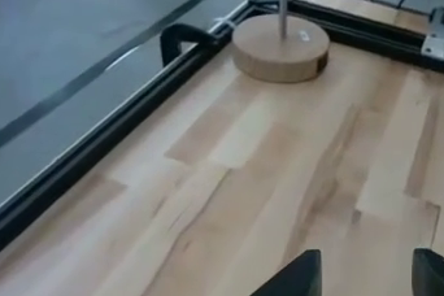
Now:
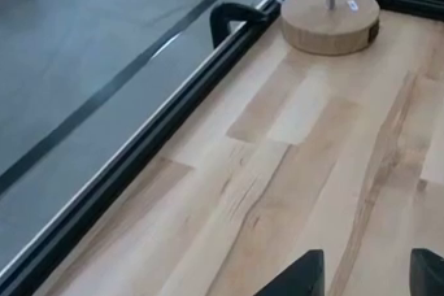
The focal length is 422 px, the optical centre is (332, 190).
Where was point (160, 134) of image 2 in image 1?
[94, 151]
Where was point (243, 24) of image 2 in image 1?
[194, 45]
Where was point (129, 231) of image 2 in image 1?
[50, 250]
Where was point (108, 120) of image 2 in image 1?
[53, 129]
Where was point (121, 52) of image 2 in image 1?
[74, 61]
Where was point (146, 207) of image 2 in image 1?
[71, 225]
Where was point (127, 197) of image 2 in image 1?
[53, 215]
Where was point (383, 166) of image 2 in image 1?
[320, 195]
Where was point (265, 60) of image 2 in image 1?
[213, 83]
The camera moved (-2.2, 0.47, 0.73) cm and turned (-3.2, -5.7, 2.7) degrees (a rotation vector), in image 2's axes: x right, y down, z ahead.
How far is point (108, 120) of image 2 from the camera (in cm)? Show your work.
Match in image 1: (53, 129)
Lens distortion: small
With the camera's turn undone = (53, 129) rotated by (3.2, 5.7, -2.7) degrees = (105, 121)
Parallax in x = 105 - 108 = -3 px, too small to triangulate
Depth by eye ~ 185.1 cm
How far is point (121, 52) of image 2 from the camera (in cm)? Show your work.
Match in image 1: (74, 61)
Lens distortion: small
With the camera's turn undone = (74, 61) rotated by (3.2, 5.7, -2.7) degrees = (119, 54)
Parallax in x = 119 - 121 = -2 px, too small to triangulate
Depth by eye ~ 216.2 cm
